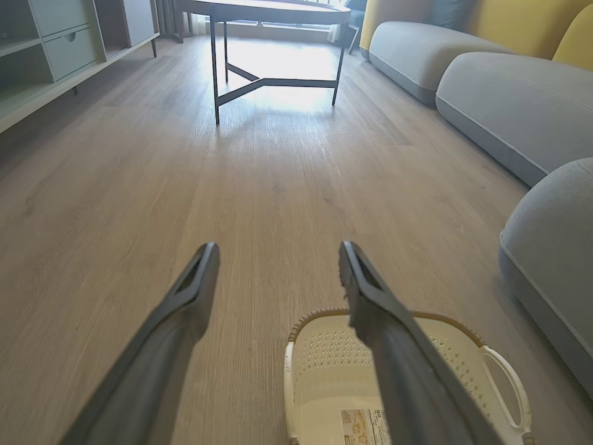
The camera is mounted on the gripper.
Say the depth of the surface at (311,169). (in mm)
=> 1110 millimetres.
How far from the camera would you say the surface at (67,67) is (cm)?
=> 116.2 centimetres.
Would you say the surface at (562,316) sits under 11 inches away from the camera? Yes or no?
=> No.
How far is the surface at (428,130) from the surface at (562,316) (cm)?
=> 115.0 centimetres.
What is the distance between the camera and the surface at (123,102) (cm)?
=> 147.7 centimetres.
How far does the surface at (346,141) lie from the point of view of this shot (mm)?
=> 1317 millimetres.
